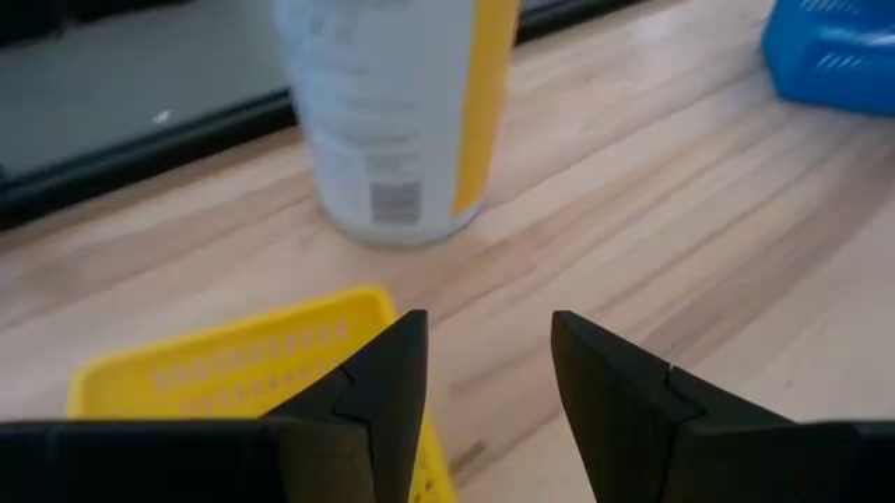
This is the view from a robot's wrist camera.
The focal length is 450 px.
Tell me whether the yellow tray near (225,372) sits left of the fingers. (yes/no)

yes

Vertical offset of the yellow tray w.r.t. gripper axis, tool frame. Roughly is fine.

51 mm down

